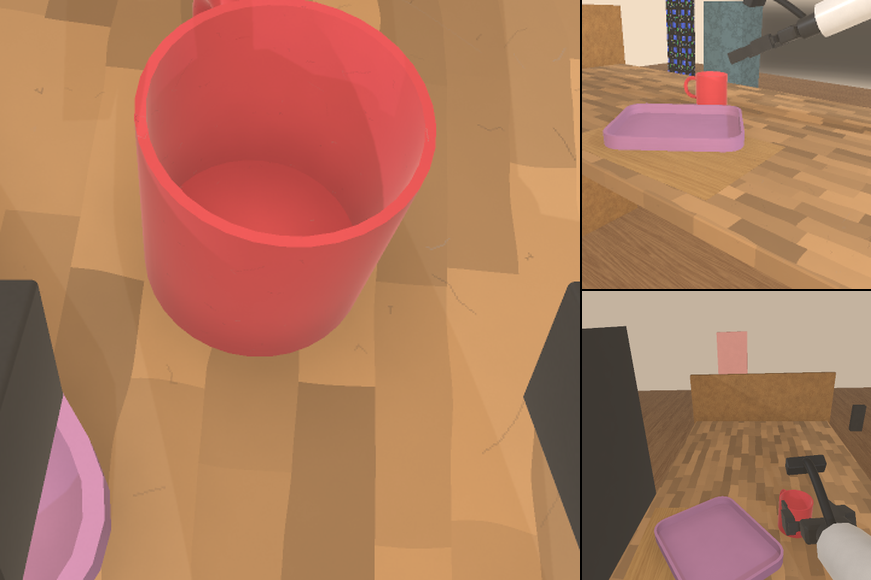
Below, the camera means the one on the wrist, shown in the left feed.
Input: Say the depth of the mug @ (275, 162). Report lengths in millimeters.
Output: 285
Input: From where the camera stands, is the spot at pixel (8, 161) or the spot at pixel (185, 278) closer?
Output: spot at pixel (185, 278)
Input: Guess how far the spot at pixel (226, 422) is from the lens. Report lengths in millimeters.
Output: 246
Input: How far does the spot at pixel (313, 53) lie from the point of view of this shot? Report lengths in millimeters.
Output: 230
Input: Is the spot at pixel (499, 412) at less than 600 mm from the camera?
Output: Yes.
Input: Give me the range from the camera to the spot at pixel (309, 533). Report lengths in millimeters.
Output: 236
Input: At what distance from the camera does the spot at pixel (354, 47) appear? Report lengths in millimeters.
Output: 221
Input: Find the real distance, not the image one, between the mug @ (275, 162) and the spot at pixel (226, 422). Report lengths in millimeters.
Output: 101
